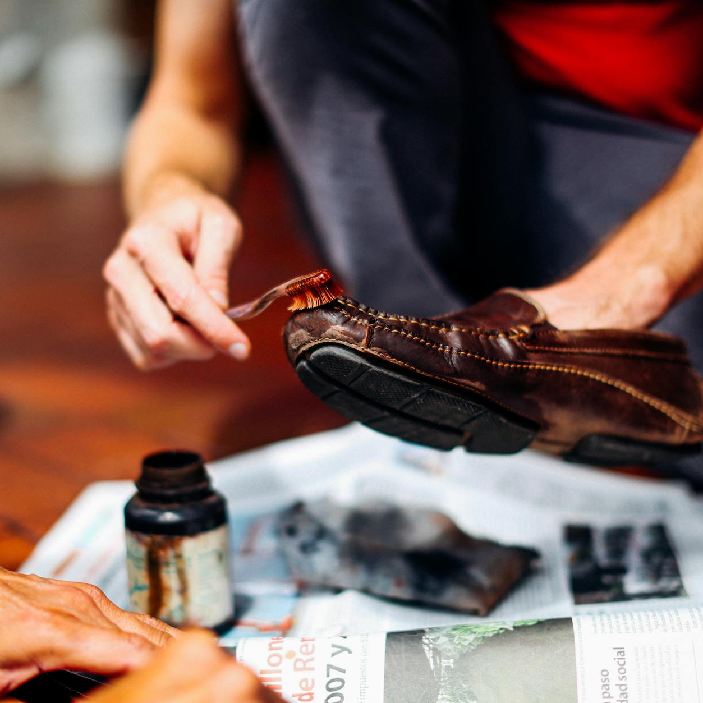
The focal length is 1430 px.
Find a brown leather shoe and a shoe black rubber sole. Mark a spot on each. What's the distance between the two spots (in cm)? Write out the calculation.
Brown leather shoe: at (505, 381), depth ~ 90.9 cm
Shoe black rubber sole: at (447, 409), depth ~ 90.1 cm
Difference across the image ~ 4.2 cm
Depth difference = 90.9 - 90.1 = 0.8 cm
Total distance = sqrt(difference across the image**2 + depth difference**2) = sqrt(4.2**2 + 0.8**2) = 4.3 cm
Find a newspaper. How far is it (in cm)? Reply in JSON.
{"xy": [484, 498], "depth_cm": 116.0}
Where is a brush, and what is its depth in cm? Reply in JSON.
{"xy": [297, 293], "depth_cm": 88.0}
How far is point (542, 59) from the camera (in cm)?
126.6
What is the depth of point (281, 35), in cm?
113.9
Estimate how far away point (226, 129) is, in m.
1.288
